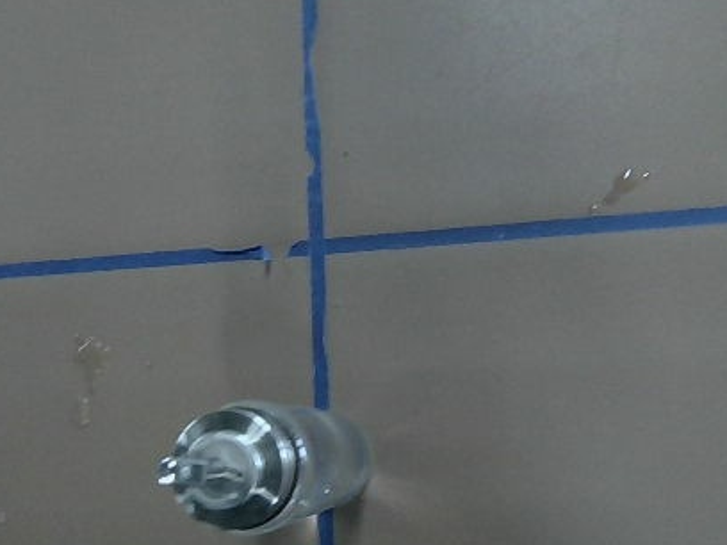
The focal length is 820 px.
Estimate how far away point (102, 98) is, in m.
0.55
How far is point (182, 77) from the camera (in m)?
0.54
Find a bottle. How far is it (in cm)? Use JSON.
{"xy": [261, 467], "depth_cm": 34.1}
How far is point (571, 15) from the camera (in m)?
0.49
